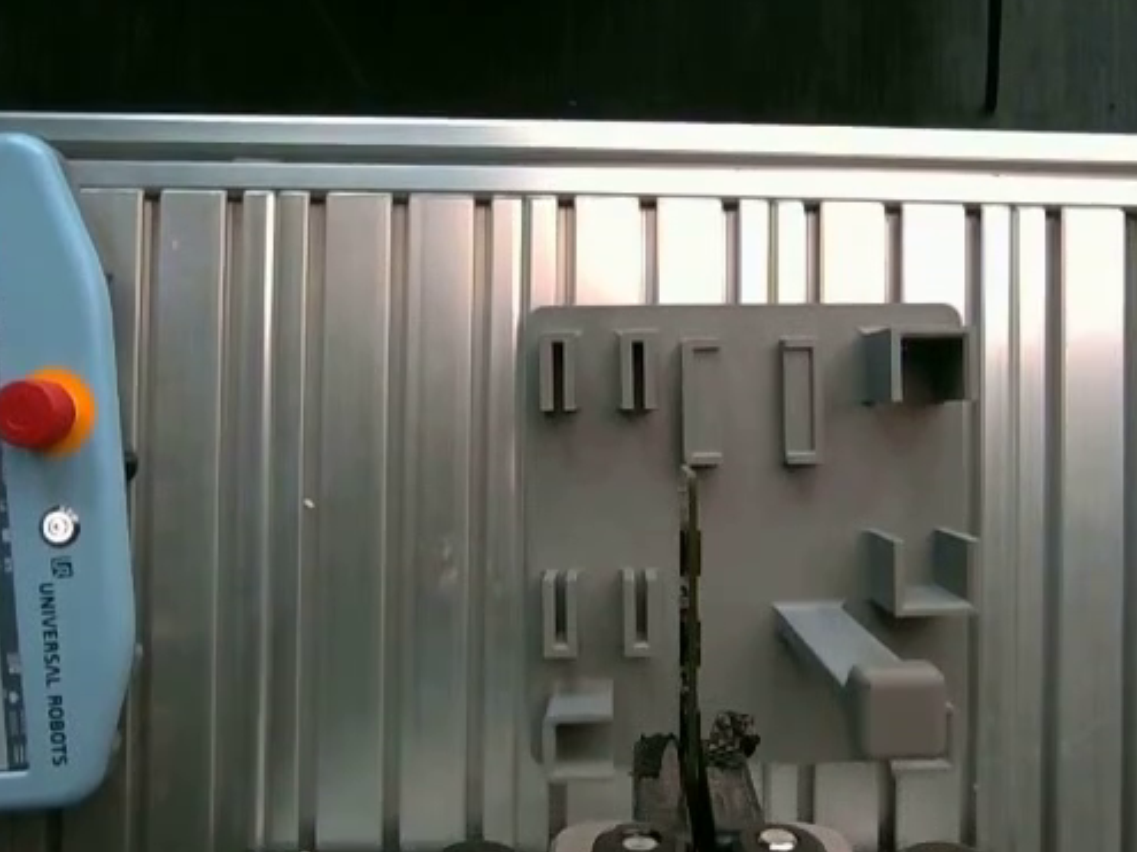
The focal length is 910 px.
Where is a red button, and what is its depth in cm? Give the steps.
Location: (33, 414)
Edge pixels: (33, 380), (33, 448)
Size in pixels = 448 - 380 = 68 px
Real size ~ 2.8 cm
Depth = focal length * real size / size in pixels = 910 * 2.8 / 68 = 37.5 cm
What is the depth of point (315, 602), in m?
0.430
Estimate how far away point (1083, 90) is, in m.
1.287
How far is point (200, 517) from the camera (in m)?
0.429
